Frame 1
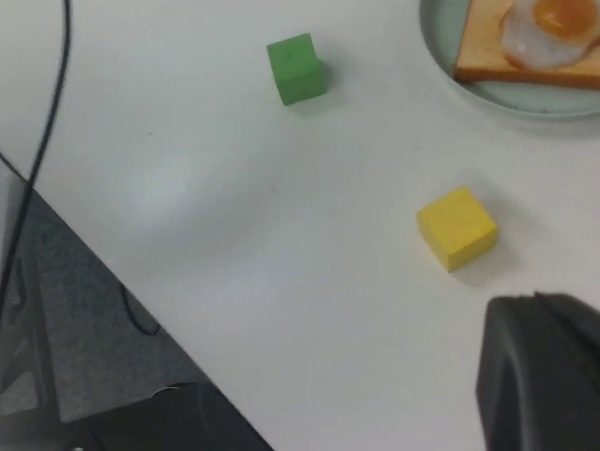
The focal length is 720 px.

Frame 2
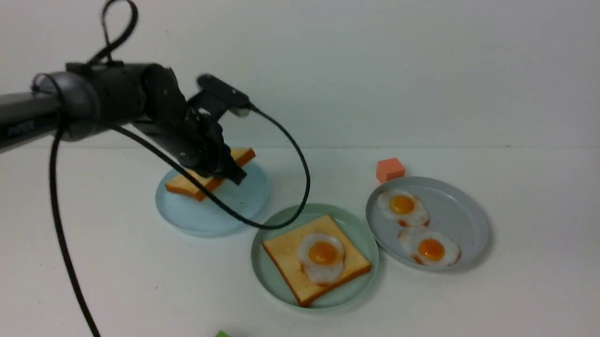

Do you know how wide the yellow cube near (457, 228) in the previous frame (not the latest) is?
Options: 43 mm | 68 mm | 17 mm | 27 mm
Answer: 43 mm
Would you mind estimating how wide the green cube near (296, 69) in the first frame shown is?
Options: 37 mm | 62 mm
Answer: 37 mm
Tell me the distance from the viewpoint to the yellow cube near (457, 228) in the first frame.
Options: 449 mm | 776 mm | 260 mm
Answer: 449 mm
